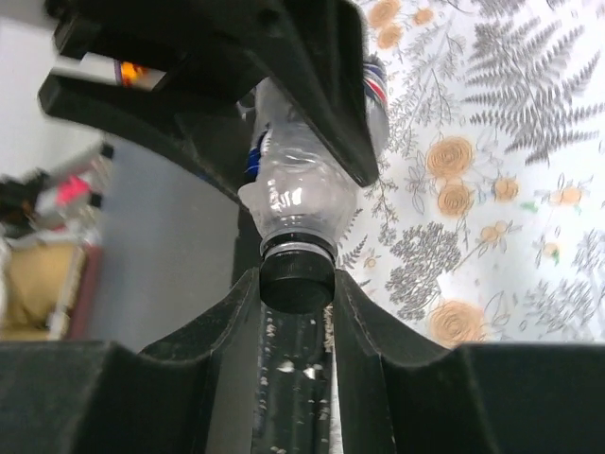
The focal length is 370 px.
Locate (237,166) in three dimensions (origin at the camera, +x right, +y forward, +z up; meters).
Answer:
(-0.034, 0.194, 0.033)

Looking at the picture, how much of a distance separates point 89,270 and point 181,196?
0.827 feet

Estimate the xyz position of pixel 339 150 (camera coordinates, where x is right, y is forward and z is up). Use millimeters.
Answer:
(15, 154, 33)

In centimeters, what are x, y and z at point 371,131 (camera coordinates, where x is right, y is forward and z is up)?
(3.2, 17.0, 4.5)

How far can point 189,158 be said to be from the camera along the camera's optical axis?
0.582 ft

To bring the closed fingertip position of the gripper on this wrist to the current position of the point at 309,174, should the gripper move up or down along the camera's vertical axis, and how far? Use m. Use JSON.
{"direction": "up", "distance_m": 0.042}

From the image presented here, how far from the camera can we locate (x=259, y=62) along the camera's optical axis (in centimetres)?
13.5

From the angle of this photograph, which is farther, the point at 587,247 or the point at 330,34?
the point at 587,247

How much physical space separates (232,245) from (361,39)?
1.089 ft

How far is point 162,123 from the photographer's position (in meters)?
0.170

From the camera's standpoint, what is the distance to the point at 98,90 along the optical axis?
0.502 feet

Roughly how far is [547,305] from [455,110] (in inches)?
7.30

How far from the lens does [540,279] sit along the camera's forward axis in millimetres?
262

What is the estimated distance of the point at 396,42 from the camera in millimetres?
403

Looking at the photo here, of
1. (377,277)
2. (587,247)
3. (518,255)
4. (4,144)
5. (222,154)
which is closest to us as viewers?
(222,154)

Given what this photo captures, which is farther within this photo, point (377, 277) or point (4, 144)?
point (4, 144)

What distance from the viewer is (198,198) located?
1.752 feet

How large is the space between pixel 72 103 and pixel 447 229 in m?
0.274

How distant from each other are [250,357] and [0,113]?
1.958 m

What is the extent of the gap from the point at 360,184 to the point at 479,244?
173 millimetres

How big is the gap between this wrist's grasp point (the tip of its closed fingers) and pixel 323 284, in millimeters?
15

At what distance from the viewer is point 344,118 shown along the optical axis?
6.02 inches

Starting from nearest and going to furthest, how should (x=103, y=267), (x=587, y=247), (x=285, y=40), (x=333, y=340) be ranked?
(x=333, y=340) < (x=285, y=40) < (x=587, y=247) < (x=103, y=267)

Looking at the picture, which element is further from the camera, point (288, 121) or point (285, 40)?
point (288, 121)

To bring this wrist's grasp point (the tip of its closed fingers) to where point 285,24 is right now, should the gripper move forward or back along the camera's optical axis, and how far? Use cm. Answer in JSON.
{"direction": "back", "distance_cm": 2.5}

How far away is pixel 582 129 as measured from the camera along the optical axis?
27.3 centimetres

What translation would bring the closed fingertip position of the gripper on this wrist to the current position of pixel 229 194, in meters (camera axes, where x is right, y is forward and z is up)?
(-0.036, 0.040, 0.038)
